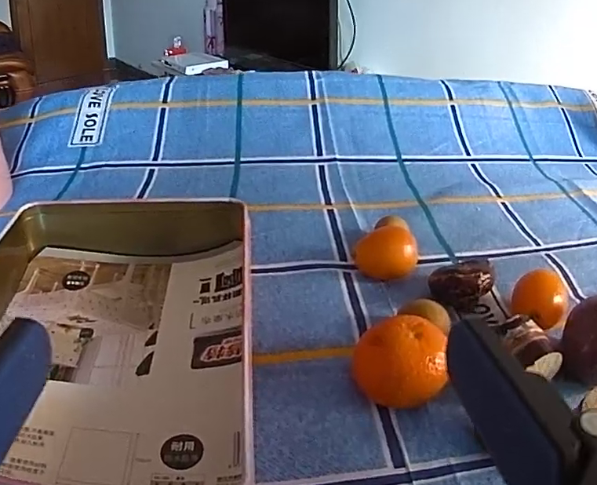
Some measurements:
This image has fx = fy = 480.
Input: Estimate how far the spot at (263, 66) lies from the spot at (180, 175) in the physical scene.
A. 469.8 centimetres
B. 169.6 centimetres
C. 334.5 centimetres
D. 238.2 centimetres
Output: B
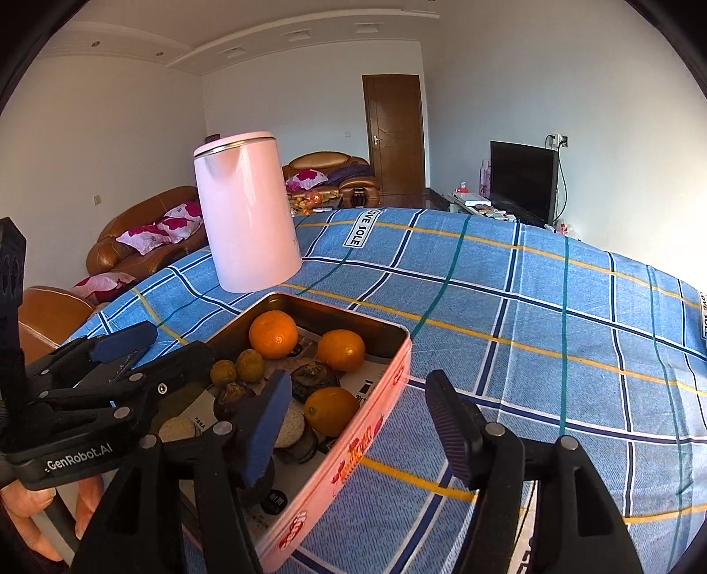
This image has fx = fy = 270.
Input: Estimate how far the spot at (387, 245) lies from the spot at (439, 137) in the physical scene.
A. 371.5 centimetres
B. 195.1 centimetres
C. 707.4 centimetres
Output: A
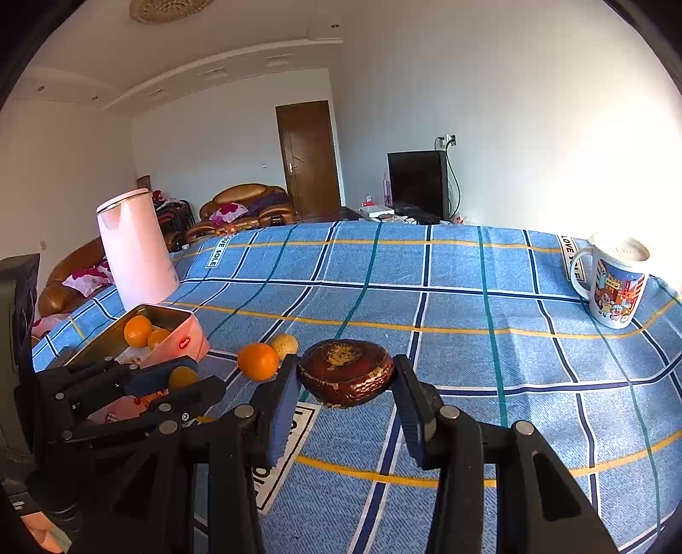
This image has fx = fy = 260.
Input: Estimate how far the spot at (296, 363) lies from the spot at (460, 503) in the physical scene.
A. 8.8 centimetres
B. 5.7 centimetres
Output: A
